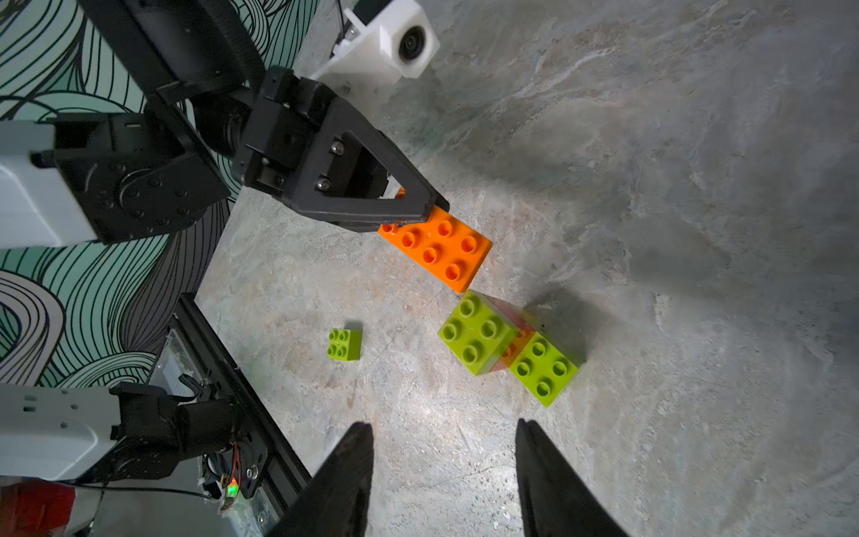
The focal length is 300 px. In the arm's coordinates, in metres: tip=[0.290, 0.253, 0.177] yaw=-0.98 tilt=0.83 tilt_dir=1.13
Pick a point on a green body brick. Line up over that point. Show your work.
Green body brick: at (544, 370)
Where the gripper would land: (528, 387)
Offset right in the picture ≈ 0.011 m
Offset up in the picture ≈ 0.011 m
Picture right, in the arm's axes = (cos(yaw), sin(yaw)) = (cos(-0.98), sin(-0.98)) = (0.557, -0.830)
Picture up, in the arm's axes = (-sin(yaw), cos(yaw)) = (0.830, 0.557)
Move = offset right · picture right + offset up · picture up = 0.011 · (0.557, -0.830) + 0.011 · (0.830, 0.557) = (0.015, -0.003) m
New position = tip + move = (0.290, 0.253) + (0.015, -0.003) = (0.305, 0.250) m
Distance to move = √(0.015² + (-0.003)²) = 0.015 m
Lined up to begin with (within 0.02 m)? 0.015 < 0.02, so yes
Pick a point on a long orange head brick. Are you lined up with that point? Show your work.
Long orange head brick: at (443, 245)
Where the gripper would land: (528, 387)
Offset right in the picture ≈ -0.023 m
Offset up in the picture ≈ 0.073 m
Picture right, in the arm's axes = (cos(yaw), sin(yaw)) = (cos(-0.98), sin(-0.98)) = (0.557, -0.830)
Picture up, in the arm's axes = (-sin(yaw), cos(yaw)) = (0.830, 0.557)
Move = offset right · picture right + offset up · picture up = -0.023 · (0.557, -0.830) + 0.073 · (0.830, 0.557) = (0.048, 0.060) m
New position = tip + move = (0.290, 0.253) + (0.048, 0.060) = (0.338, 0.313) m
Distance to move = √(0.048² + 0.060²) = 0.077 m
Lined up (within 0.02 m)? 0.077 ≥ 0.02, so no
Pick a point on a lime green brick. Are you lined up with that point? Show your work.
Lime green brick: at (478, 332)
Where the gripper would land: (528, 387)
Offset right in the picture ≈ -0.013 m
Offset up in the picture ≈ 0.031 m
Picture right, in the arm's axes = (cos(yaw), sin(yaw)) = (cos(-0.98), sin(-0.98)) = (0.557, -0.830)
Picture up, in the arm's axes = (-sin(yaw), cos(yaw)) = (0.830, 0.557)
Move = offset right · picture right + offset up · picture up = -0.013 · (0.557, -0.830) + 0.031 · (0.830, 0.557) = (0.018, 0.028) m
New position = tip + move = (0.290, 0.253) + (0.018, 0.028) = (0.308, 0.281) m
Distance to move = √(0.018² + 0.028²) = 0.033 m
Lined up (within 0.02 m)? 0.033 ≥ 0.02, so no
